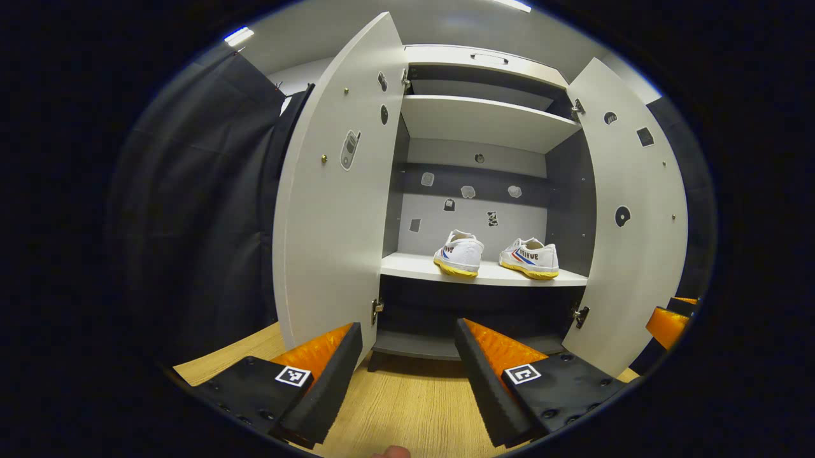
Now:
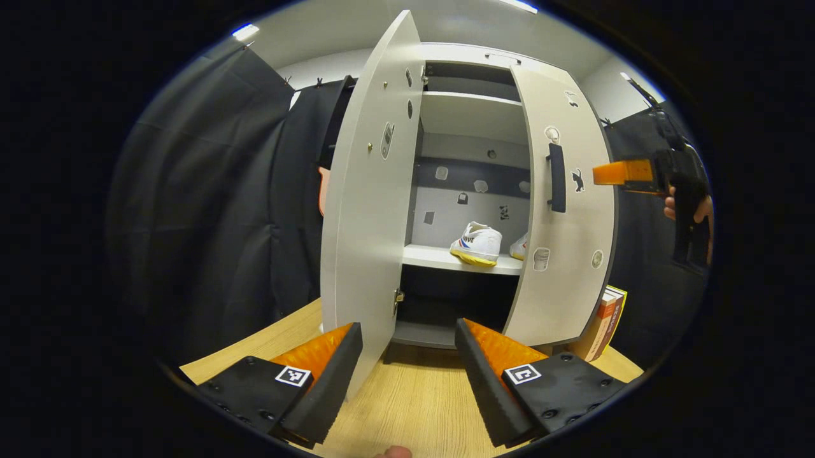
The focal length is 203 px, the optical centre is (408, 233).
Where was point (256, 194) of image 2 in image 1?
[246, 201]
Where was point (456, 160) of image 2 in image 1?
[443, 165]
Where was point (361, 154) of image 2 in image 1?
[313, 167]
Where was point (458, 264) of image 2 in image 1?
[438, 275]
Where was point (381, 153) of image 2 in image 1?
[340, 164]
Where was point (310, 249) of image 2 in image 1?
hidden
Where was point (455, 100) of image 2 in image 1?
[438, 103]
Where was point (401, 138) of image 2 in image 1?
[373, 145]
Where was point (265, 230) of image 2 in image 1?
[255, 237]
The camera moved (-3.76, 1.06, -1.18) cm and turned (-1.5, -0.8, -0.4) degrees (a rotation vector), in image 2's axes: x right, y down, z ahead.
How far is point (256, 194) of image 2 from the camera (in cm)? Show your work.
Match in image 1: (246, 201)
Lens distortion: too large to triangulate
Depth ≈ 70.3 cm
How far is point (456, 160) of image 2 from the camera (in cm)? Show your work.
Match in image 1: (443, 165)
Lens distortion: too large to triangulate
Depth ≈ 62.2 cm
